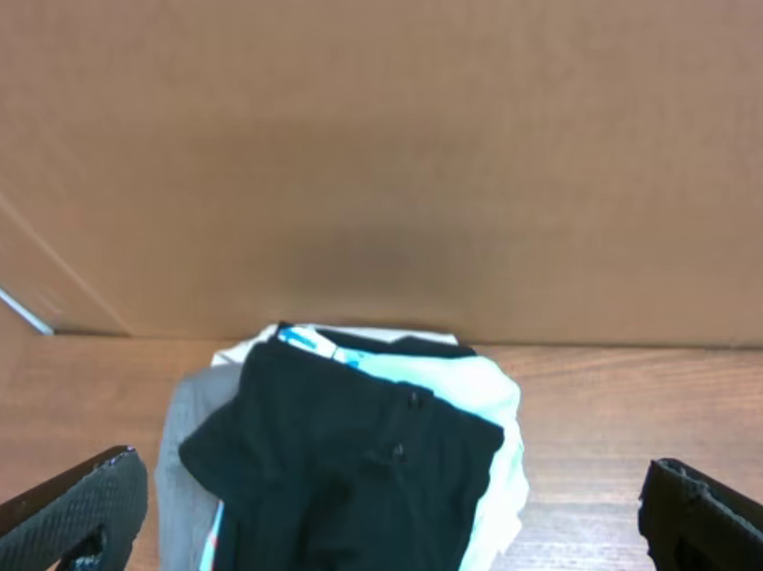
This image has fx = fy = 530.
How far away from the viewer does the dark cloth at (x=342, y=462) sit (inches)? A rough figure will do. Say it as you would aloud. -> fourteen inches
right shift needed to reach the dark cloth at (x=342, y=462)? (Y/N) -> N
